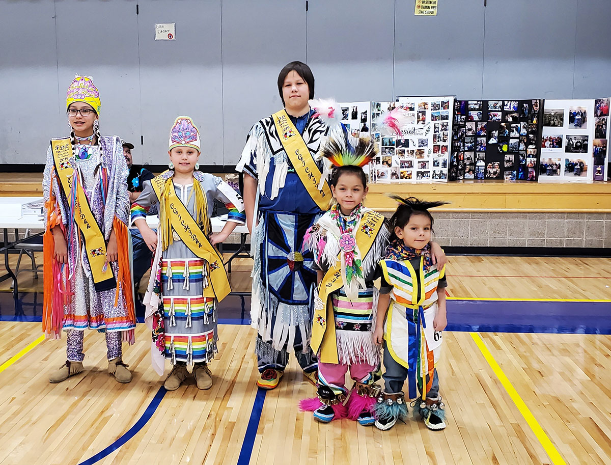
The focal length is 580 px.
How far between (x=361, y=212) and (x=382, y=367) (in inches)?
44.2

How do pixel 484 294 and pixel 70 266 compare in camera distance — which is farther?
pixel 484 294

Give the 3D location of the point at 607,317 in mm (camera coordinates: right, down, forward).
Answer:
(2059, 577, 3930)

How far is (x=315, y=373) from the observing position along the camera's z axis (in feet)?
9.37

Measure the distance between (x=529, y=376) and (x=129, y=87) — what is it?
6289 mm

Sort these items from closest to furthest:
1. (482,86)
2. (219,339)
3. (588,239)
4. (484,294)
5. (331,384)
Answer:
(331,384) < (219,339) < (484,294) < (588,239) < (482,86)

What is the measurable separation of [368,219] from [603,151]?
4616 millimetres

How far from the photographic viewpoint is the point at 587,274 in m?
5.10

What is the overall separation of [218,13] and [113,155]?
16.7 feet

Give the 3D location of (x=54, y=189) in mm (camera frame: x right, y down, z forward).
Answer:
(-1186, -205, 2723)

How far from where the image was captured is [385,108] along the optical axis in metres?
6.12

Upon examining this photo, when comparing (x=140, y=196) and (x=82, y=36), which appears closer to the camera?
(x=140, y=196)

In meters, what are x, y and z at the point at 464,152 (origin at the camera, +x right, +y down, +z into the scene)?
(1.76, -0.89, 6.38)

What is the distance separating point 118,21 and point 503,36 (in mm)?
4822

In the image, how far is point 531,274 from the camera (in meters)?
5.11

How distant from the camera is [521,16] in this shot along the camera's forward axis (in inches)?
275

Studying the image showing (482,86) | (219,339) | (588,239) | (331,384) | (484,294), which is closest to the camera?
(331,384)

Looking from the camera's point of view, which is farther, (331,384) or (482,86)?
(482,86)

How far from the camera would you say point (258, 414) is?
2543 mm

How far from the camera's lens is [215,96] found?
294 inches

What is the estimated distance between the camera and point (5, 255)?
4562 millimetres

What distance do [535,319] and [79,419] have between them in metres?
2.90

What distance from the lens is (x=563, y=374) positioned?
2.96 meters
